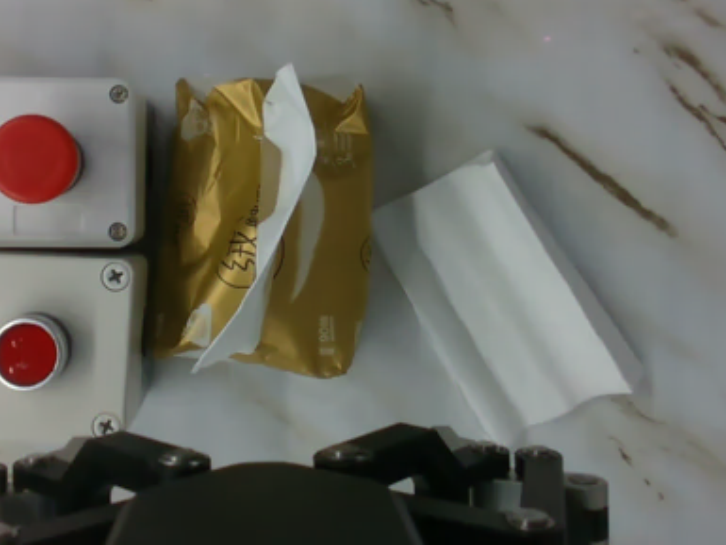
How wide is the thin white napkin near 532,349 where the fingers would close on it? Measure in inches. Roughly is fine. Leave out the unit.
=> 3
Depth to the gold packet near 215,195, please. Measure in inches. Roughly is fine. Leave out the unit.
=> 15
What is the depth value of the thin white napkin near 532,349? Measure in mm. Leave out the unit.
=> 415
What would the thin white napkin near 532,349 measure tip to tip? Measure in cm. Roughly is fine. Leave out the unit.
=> 13
